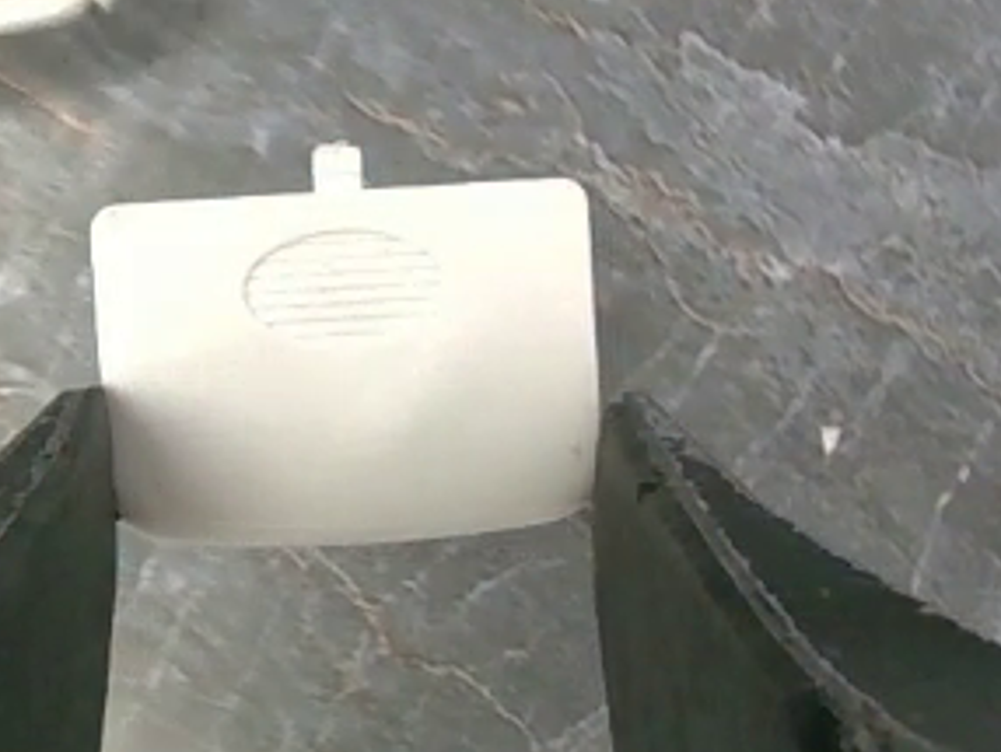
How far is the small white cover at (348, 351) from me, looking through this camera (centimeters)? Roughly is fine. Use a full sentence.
The distance between the lens and the small white cover at (348, 351) is 15 cm.
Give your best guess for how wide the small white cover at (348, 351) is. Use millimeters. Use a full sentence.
To grasp the small white cover at (348, 351), the gripper must open about 48 mm.
